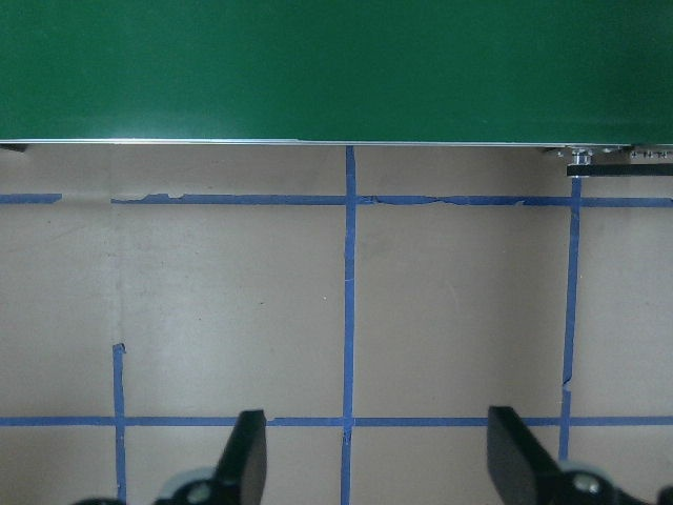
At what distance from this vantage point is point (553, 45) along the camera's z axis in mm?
435

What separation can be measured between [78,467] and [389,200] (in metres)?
0.447

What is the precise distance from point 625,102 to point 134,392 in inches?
22.32

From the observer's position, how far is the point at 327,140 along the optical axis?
435mm

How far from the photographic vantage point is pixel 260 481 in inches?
5.51

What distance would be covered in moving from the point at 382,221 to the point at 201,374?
0.255 metres

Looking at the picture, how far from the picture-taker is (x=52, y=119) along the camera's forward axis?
42.7cm

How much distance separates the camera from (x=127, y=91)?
427mm

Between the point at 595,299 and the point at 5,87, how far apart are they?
2.002ft

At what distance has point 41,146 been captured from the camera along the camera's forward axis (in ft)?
1.653

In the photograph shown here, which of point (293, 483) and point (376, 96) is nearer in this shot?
point (376, 96)

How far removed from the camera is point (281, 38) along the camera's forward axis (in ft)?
1.408

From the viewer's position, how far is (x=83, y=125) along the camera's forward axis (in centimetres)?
42.8

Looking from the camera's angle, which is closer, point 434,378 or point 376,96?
point 376,96

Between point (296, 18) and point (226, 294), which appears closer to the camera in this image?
point (296, 18)

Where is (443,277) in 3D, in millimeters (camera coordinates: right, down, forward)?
(110, 27, 521)

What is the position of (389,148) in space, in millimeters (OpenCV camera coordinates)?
(51, -108, 509)

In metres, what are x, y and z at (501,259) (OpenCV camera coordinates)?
(0.171, 0.008, 0.520)

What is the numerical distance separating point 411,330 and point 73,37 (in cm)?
42.5

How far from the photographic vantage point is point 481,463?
0.537 m

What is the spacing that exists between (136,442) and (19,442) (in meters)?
0.128
